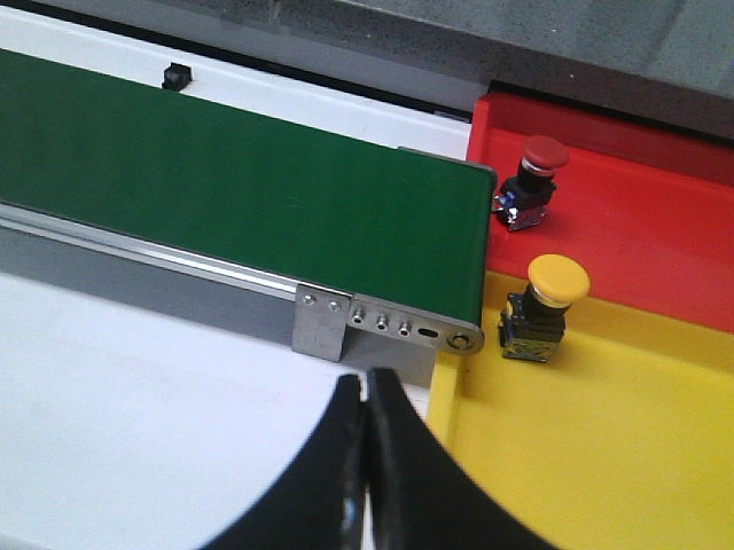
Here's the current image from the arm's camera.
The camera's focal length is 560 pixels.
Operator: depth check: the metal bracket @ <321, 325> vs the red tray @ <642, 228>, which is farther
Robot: The red tray.
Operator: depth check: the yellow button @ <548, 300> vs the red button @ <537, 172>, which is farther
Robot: The red button.
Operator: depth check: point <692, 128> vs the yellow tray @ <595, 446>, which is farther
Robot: Point <692, 128>.
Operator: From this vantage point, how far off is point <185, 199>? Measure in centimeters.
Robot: About 36.2 cm.
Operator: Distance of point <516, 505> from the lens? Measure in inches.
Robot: About 12.9 in.
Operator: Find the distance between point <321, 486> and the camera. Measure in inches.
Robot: About 2.9 in.
